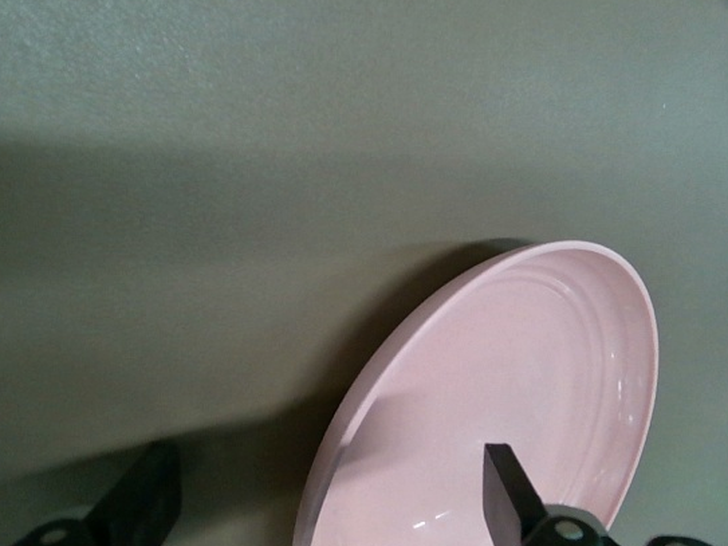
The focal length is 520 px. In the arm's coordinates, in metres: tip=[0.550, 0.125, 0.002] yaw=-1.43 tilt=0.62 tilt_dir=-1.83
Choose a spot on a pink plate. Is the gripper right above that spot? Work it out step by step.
Pink plate: at (495, 415)
Spot straight below the gripper: (316, 439)
Error right in the image ≈ 0.085 m
Error up in the image ≈ -0.024 m (as if seen from straight overhead; perspective puts the point's pixel above the landing spot)
Image right, in the arm's axes = (cos(yaw), sin(yaw)) = (cos(-1.43), sin(-1.43)) = (0.140, -0.990)
Image up, in the arm's axes = (-sin(yaw), cos(yaw)) = (0.990, 0.140)
Move = error right · image right + error up · image up = 0.085 · (0.140, -0.990) + (-0.024) · (0.990, 0.140) = (-0.012, -0.088) m
Goal = tip + move = (0.550, 0.125) + (-0.012, -0.088) = (0.538, 0.037) m
Length of the move = √((-0.012)² + (-0.088)²) = 0.089 m
Lined up (within 0.02 m)? 0.089 ≥ 0.02, so no
